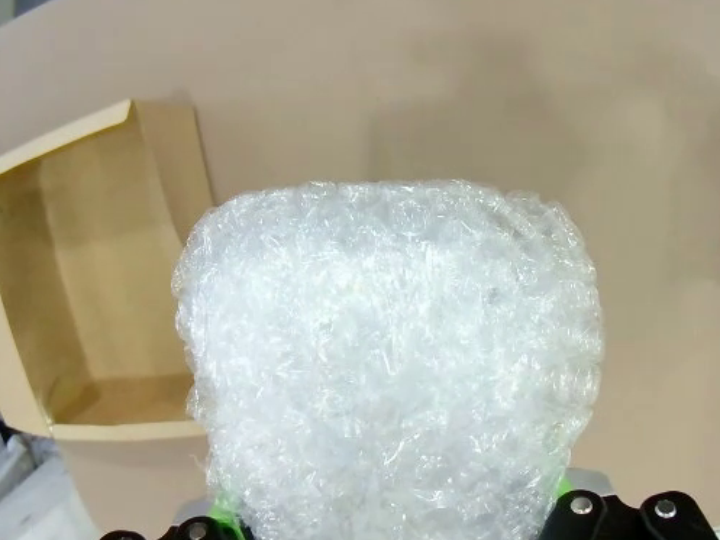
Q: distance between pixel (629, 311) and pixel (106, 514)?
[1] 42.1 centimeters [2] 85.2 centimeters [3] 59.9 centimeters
3
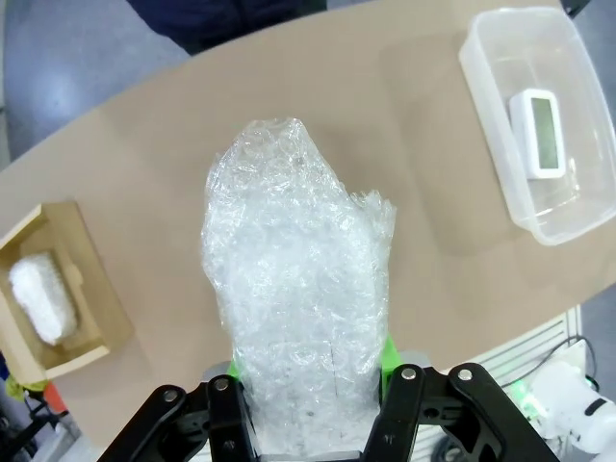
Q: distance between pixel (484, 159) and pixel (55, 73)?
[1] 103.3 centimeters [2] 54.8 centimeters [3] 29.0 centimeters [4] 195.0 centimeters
4
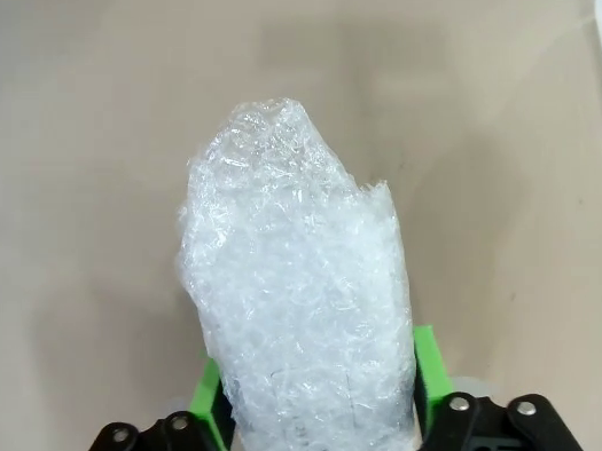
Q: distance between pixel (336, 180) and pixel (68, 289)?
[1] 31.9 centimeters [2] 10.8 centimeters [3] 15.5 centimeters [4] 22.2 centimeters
3
